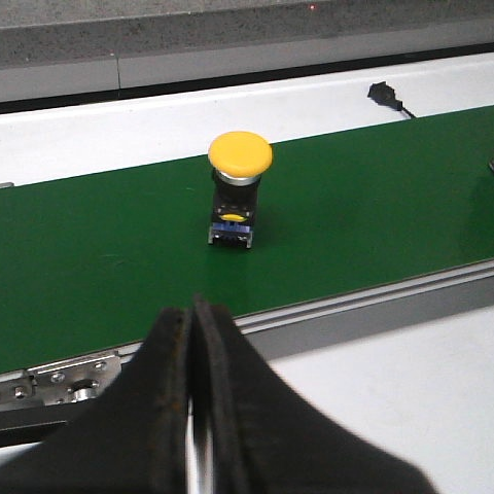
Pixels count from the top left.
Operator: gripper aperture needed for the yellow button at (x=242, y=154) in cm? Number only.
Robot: 3.6
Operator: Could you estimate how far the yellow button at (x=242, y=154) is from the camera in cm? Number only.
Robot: 28.8
